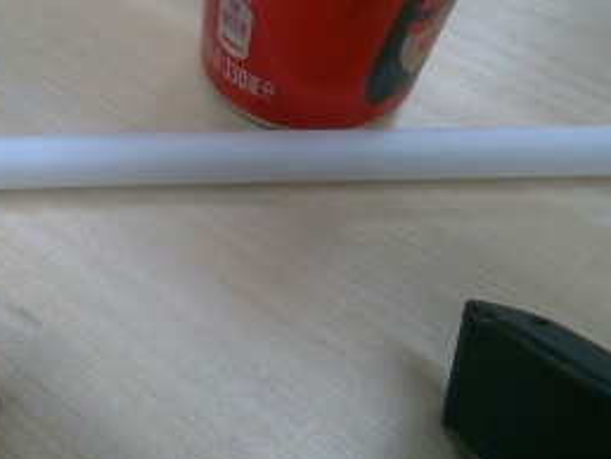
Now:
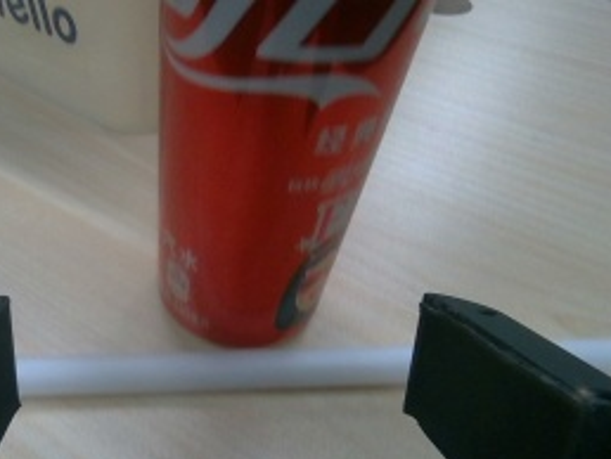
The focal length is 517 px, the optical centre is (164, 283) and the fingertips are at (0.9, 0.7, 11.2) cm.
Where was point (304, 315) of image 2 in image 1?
[406, 82]
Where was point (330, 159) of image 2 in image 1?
out of view
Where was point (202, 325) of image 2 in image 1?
[264, 92]
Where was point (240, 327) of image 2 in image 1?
[318, 98]
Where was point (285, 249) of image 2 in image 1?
out of view
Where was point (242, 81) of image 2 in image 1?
out of view
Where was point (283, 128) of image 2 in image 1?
out of view
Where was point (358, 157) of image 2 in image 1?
out of view
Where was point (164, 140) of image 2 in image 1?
out of view
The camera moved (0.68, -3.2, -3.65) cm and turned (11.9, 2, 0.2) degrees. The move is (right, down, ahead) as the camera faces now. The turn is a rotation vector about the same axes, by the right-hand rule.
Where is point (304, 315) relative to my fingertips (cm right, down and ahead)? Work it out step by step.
In image 1: (406, 82)
Lens distortion: small
Corrected for the turn = (406, 82) rotated by (-11.9, -2, -0.2) degrees = (371, 199)
Shift in y = 199 - 315 = -116 px
Pixels from centre = 199 - 283 = -84 px
Depth = (focal length * move down - pixels from centre * move ahead) / shift = (517 * (-3.2) - (-84) * (-3.65)) / (-116) = (-1654.4 - 306.6) / (-116) = -1961 / (-116) = 16.9 cm
Right of the camera = (x - centre x) * depth / focal length = (304 - 164) * 16.9 / 517 = 4.6 cm
Down from the camera = (y - centre y) * depth / focal length = (315 - 283) * 16.9 / 517 = 1.0 cm
From the fingertips = (right, down, depth) - fingertips = (4.6, 1.0, 16.9) - (0.9, 0.7, 11.2) = (3.7, 0.3, 5.7) cm
Between the fingers? no
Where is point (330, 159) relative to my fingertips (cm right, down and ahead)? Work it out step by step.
In image 1: out of view, so can't triangulate
Depth ≈ 12.1 cm
Right of the camera = (x - centre x) * depth / focal length = (330 - 164) * 12.1 / 517 = 3.9 cm
Down from the camera = (y - centre y) * depth / focal length = (159 - 283) * 12.1 / 517 = -2.9 cm
From the fingertips = (right, down, depth) - fingertips = (3.9, -2.9, 12.1) - (0.9, 0.7, 11.2) = (3.0, -3.6, 0.9) cm
Between the fingers? no
